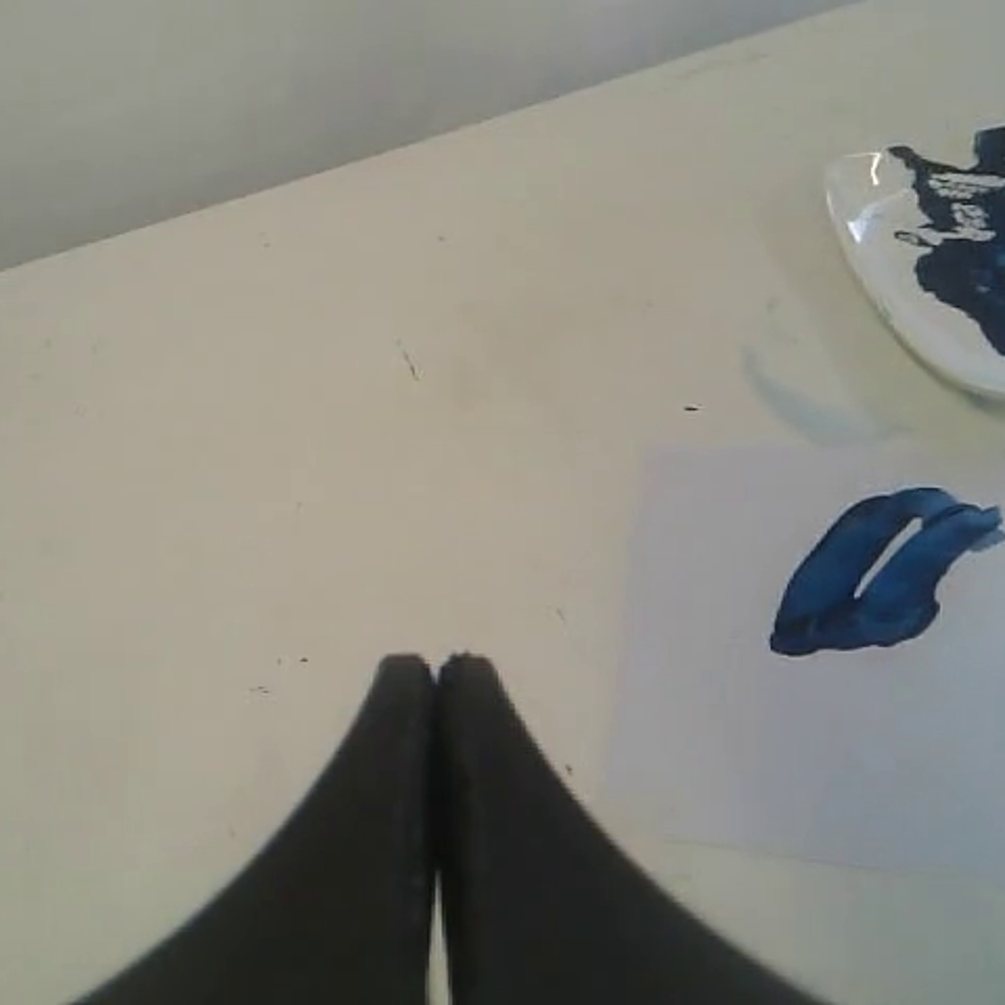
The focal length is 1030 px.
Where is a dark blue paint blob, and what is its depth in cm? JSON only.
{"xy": [823, 612], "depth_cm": 44.6}
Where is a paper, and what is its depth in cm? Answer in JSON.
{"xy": [934, 752], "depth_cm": 39.4}
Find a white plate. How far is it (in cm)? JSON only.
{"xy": [874, 197], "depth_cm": 61.8}
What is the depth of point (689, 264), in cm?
64.2
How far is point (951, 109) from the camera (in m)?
0.697
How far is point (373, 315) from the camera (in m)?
0.667
